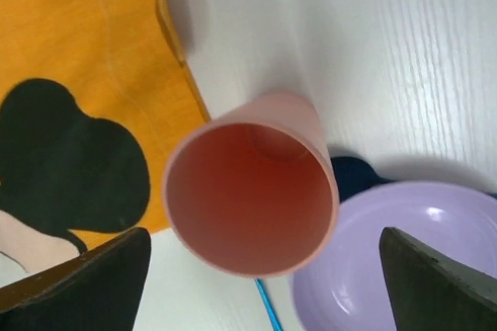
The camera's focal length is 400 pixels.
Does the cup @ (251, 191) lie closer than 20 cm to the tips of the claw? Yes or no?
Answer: Yes
